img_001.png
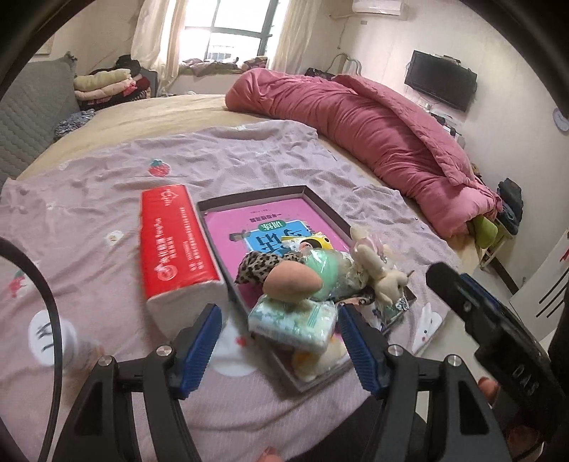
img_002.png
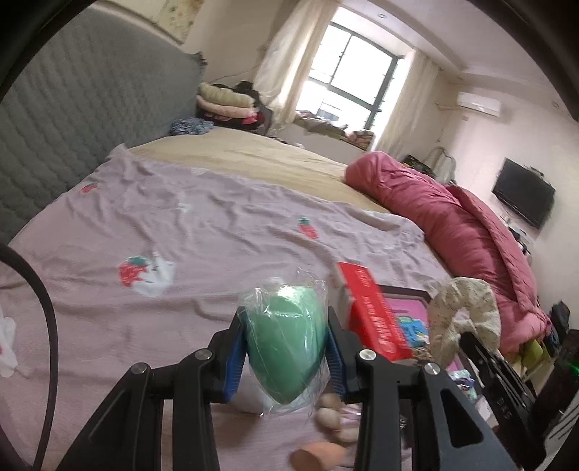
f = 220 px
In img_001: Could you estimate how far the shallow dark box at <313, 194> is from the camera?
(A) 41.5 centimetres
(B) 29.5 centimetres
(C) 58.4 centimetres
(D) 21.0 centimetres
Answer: (A) 41.5 centimetres
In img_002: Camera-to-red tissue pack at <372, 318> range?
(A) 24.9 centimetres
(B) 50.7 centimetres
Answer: (A) 24.9 centimetres
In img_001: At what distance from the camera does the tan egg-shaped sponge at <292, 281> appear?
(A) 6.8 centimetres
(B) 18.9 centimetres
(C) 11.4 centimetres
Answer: (B) 18.9 centimetres
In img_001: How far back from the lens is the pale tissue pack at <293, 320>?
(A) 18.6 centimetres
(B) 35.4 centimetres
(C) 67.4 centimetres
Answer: (A) 18.6 centimetres
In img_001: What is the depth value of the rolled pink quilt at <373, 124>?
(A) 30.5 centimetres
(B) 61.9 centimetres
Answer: (B) 61.9 centimetres
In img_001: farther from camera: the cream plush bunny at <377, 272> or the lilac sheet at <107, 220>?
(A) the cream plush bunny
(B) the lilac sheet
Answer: (B) the lilac sheet
